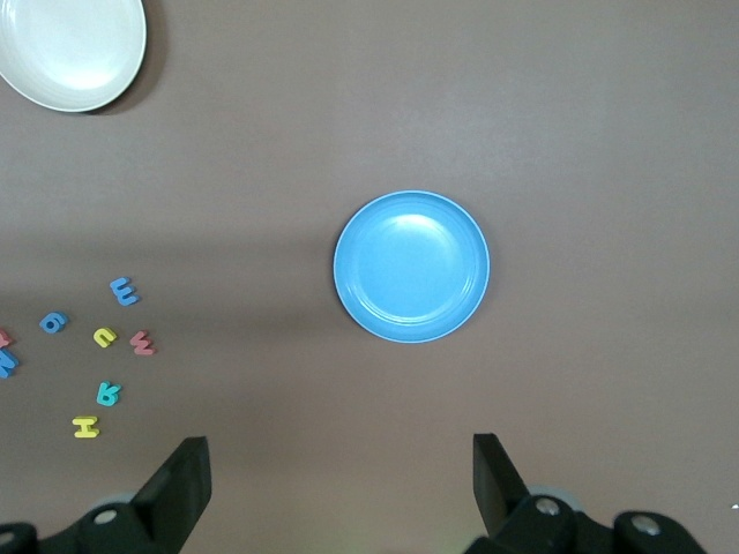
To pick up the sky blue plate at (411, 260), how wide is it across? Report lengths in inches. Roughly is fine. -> 8 in
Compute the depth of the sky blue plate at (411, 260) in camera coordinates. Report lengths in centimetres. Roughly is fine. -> 59 cm
